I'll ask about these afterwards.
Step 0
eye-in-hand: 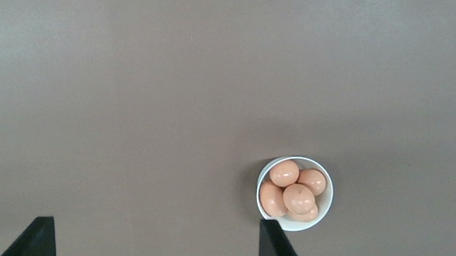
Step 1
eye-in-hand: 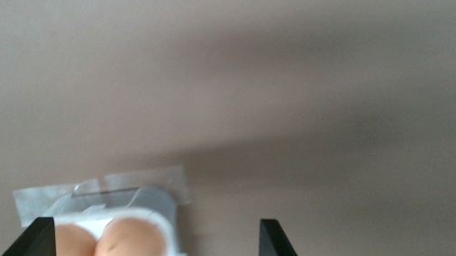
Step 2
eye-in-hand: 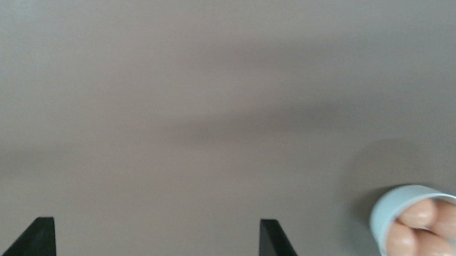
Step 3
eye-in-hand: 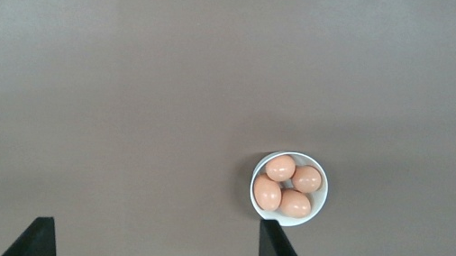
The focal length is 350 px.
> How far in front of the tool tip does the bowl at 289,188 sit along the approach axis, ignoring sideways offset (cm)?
37.1 centimeters.
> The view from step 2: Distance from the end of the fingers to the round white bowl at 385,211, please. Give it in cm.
38.8 centimeters.
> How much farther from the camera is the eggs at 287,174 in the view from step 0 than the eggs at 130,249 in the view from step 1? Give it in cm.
31.9 centimeters.
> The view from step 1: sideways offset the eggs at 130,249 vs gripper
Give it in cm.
Left by 2.1 centimeters.
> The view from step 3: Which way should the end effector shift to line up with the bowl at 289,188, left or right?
Right.
